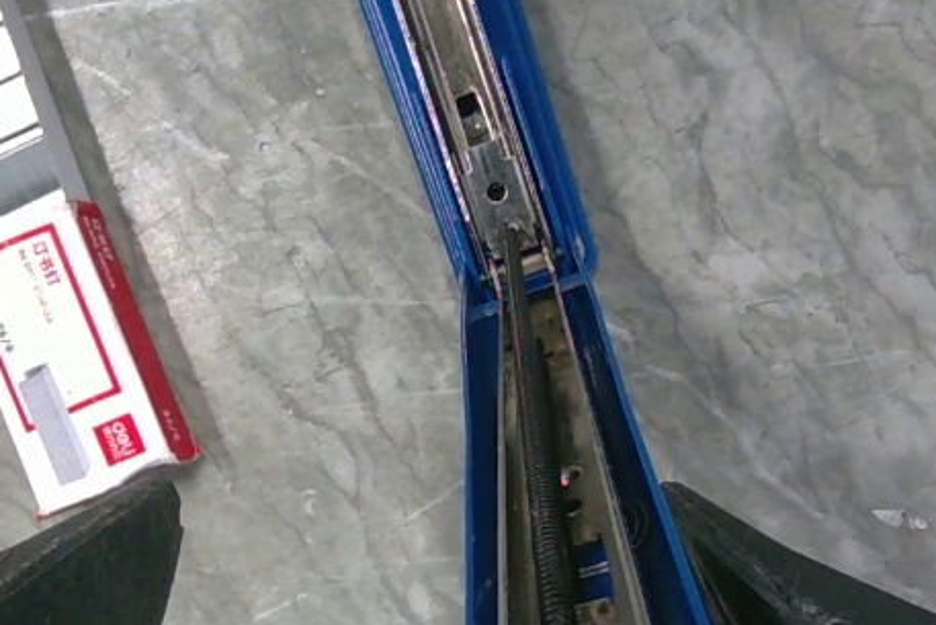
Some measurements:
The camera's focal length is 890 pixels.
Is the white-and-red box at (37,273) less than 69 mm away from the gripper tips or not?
No
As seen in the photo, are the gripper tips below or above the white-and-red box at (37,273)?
Below
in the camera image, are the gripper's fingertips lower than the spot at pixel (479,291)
Yes
